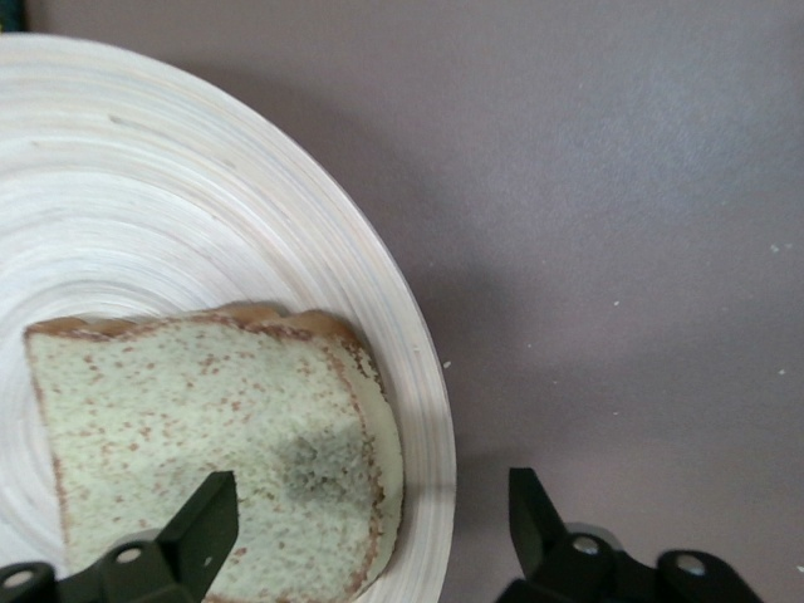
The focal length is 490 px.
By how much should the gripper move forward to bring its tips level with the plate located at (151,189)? ~1.0 in
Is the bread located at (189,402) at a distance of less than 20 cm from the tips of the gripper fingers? Yes
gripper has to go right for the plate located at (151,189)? No
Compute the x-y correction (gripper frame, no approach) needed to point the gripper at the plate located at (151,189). 3.2 in to the left and 3.9 in up
